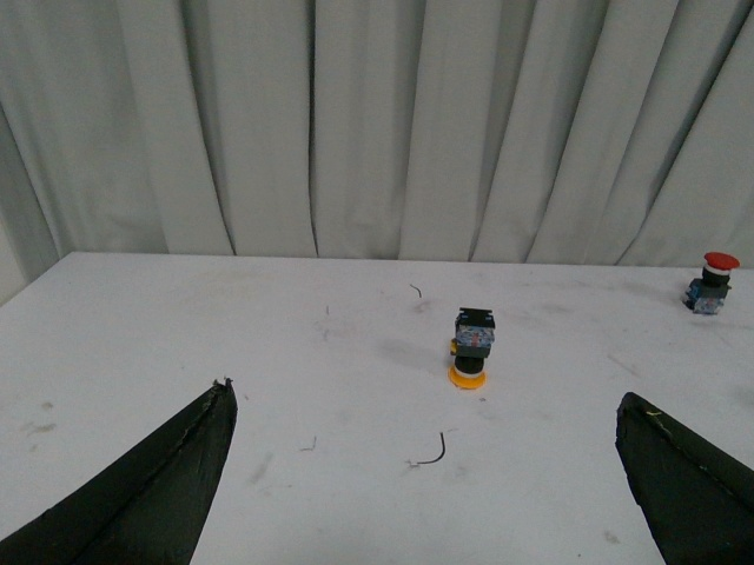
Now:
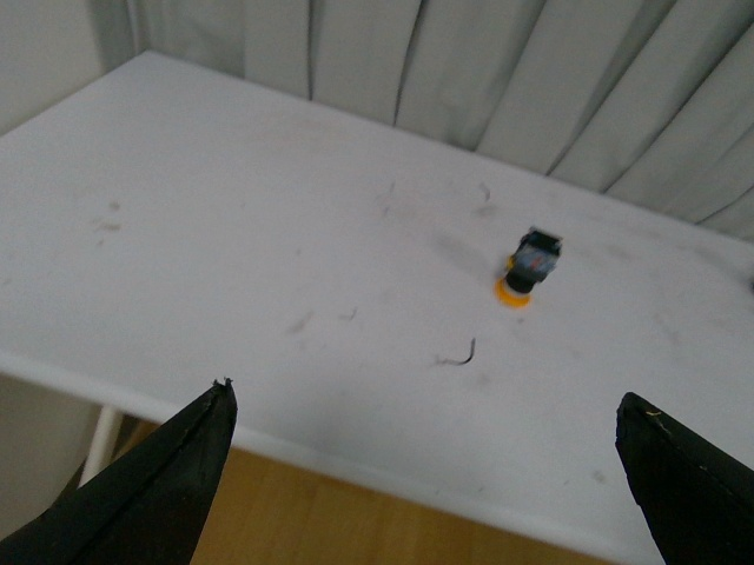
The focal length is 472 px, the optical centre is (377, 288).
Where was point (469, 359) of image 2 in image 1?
[442, 454]
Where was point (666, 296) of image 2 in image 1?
[612, 335]
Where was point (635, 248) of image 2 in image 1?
[569, 301]
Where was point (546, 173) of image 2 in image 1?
[467, 259]
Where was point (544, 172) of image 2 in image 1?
[466, 258]
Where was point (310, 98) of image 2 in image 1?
[233, 253]
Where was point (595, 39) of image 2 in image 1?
[462, 139]
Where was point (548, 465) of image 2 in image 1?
[555, 542]
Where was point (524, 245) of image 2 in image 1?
[459, 326]
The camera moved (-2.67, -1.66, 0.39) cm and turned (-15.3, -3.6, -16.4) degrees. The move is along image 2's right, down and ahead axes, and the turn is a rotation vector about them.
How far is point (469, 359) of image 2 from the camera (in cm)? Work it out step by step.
In image 1: (442, 454)
Lens distortion: small
Corrected for the turn = (442, 454) rotated by (15.3, 3.6, 16.4) degrees = (438, 339)
Disparity in x = 438 − 469 = -31 px
Pixels from centre = 438 − 377 = 61 px
Depth = (focal length × move right − pixels from centre × move ahead) / disparity = (472 × (-2.67) − 61 × 0.39) / (-31) = (-1260.24 − 23.79) / (-31) = -1284.03 / (-31) = 41.4 cm
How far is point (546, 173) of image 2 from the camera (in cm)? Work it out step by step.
In image 1: (467, 259)
Lens distortion: small
Corrected for the turn = (467, 259) rotated by (15.3, 3.6, 16.4) degrees = (526, 161)
Disparity in x = 526 − 546 = -20 px
Pixels from centre = 526 − 377 = 149 px
Depth = (focal length × move right − pixels from centre × move ahead) / disparity = (472 × (-2.67) − 149 × 0.39) / (-20) = (-1260.24 − 58.11) / (-20) = -1318.35 / (-20) = 65.9 cm
